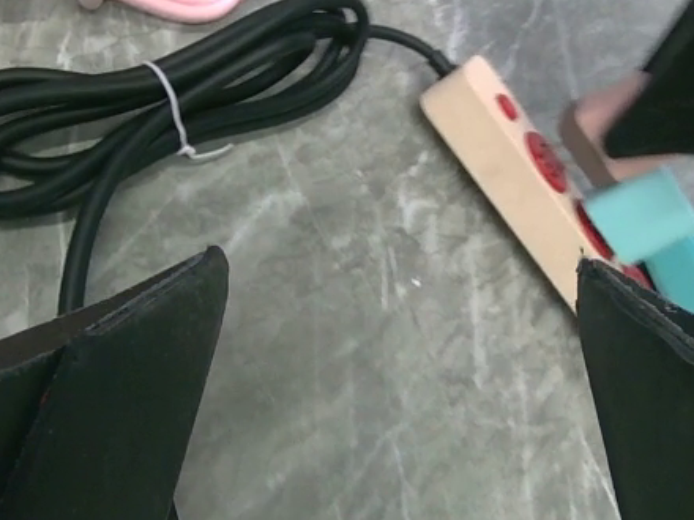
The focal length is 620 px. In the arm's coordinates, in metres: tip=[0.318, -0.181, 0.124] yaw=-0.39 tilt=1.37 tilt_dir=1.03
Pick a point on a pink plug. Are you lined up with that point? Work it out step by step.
Pink plug: pixel (596, 123)
Where the gripper would land if lowered straight down: (233, 342)
Error right in the picture ~ 0.125 m
Error up in the picture ~ 0.103 m
Picture right, in the arm's axes = (cos(yaw), sin(yaw)) = (cos(-0.39), sin(-0.39)) = (0.925, -0.380)
Picture up, in the arm's axes = (-sin(yaw), cos(yaw)) = (0.380, 0.925)
Move = error right * picture right + error up * picture up = 0.125 * (0.925, -0.380) + 0.103 * (0.380, 0.925) = (0.155, 0.048) m
Target = tip + move = (0.318, -0.181) + (0.155, 0.048) = (0.473, -0.133) m
Distance to move = sqrt(0.155**2 + 0.048**2) = 0.162 m
Lined up (within 0.02 m)? 0.162 >= 0.02, so no
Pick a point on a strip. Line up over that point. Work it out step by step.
Strip: pixel (488, 147)
Where the gripper would land if lowered straight down: (233, 342)
Error right in the picture ~ 0.098 m
Error up in the picture ~ 0.101 m
Picture right, in the arm's axes = (cos(yaw), sin(yaw)) = (cos(-0.39), sin(-0.39)) = (0.925, -0.380)
Picture up, in the arm's axes = (-sin(yaw), cos(yaw)) = (0.380, 0.925)
Move = error right * picture right + error up * picture up = 0.098 * (0.925, -0.380) + 0.101 * (0.380, 0.925) = (0.129, 0.056) m
Target = tip + move = (0.318, -0.181) + (0.129, 0.056) = (0.447, -0.125) m
Distance to move = sqrt(0.129**2 + 0.056**2) = 0.141 m
Already lined up (within 0.02 m)? 0.141 >= 0.02, so no
